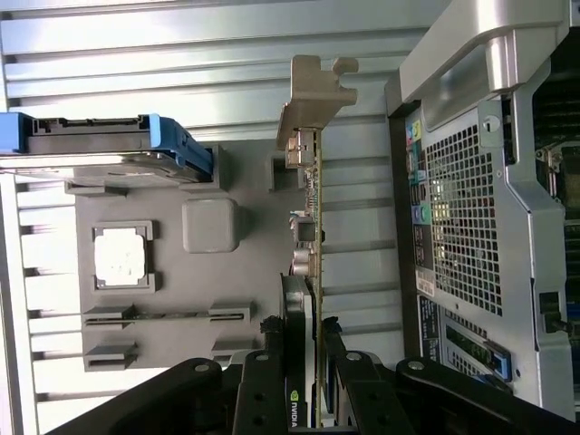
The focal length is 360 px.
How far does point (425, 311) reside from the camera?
32.1 centimetres

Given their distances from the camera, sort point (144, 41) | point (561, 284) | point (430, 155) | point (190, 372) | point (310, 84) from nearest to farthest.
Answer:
point (190, 372) → point (310, 84) → point (561, 284) → point (430, 155) → point (144, 41)

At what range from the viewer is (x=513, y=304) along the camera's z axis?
186mm

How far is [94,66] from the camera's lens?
1.094ft

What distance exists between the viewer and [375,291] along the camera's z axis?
33.8 cm

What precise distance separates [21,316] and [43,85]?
0.725 ft

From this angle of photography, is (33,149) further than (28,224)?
No

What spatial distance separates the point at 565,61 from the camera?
10.75 inches

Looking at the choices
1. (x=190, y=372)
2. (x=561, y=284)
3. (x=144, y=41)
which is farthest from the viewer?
(x=144, y=41)

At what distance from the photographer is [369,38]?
1.091ft

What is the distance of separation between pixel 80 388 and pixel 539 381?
1.224ft

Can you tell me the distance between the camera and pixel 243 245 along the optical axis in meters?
0.330

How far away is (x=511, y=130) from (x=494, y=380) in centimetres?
14.2

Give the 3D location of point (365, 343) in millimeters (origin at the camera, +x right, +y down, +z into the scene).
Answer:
(73, 116, 338)

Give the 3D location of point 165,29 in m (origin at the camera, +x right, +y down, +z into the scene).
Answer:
(-0.116, -0.181, 0.332)

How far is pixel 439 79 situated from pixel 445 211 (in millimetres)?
91

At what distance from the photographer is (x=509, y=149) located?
186mm

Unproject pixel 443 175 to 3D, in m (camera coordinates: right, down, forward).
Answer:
(0.111, -0.033, 0.255)

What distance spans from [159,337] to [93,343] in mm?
62

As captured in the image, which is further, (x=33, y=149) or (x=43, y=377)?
(x=43, y=377)

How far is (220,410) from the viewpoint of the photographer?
0.322 feet

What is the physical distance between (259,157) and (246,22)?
12.8 cm
